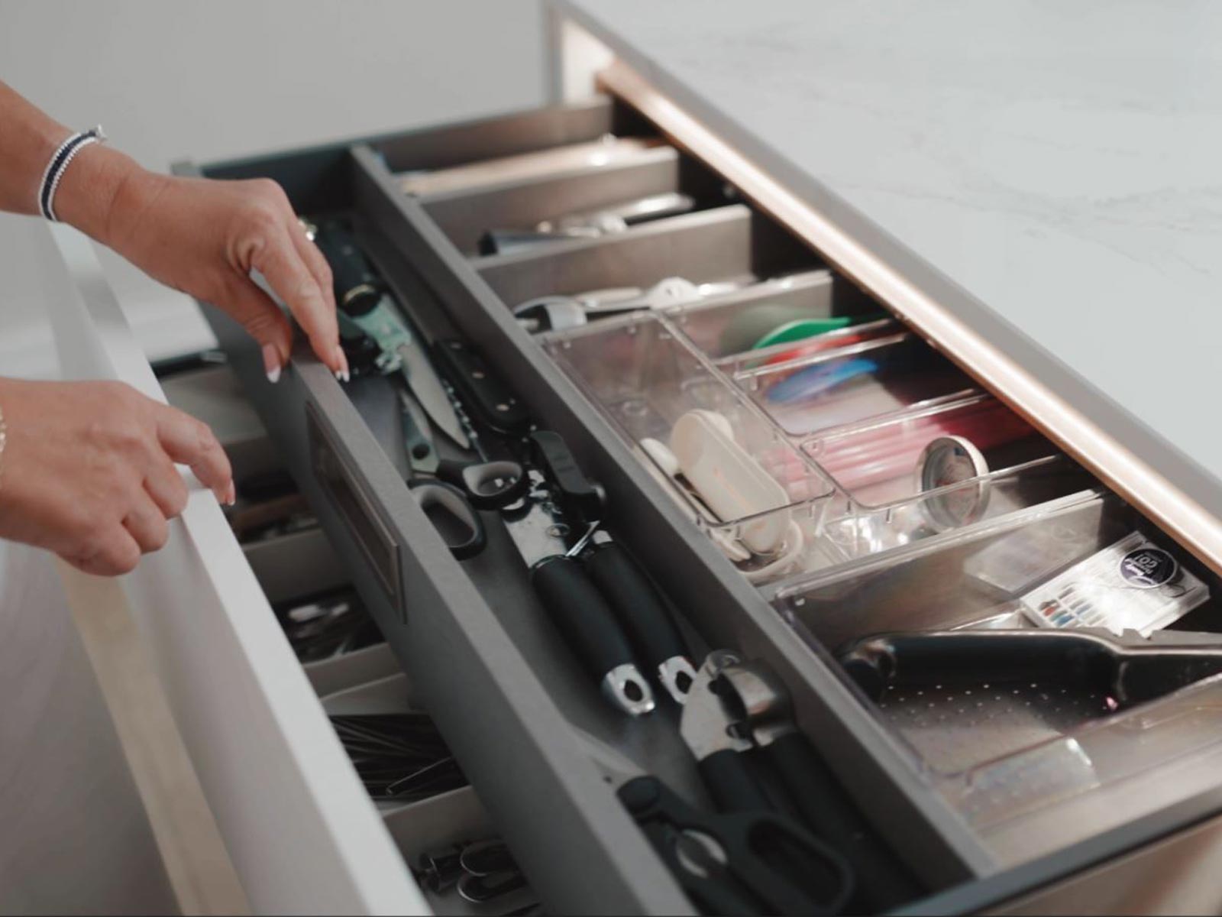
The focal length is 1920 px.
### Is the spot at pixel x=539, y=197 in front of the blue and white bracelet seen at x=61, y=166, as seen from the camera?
No

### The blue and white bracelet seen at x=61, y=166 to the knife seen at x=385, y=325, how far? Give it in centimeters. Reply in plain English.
Straight-line distance, the blue and white bracelet seen at x=61, y=166 to the knife seen at x=385, y=325: 23 centimetres.

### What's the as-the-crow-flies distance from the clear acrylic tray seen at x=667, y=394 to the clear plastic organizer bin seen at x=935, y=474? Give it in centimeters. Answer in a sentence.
Measured point to point, the clear acrylic tray seen at x=667, y=394 and the clear plastic organizer bin seen at x=935, y=474 are 20 centimetres apart.

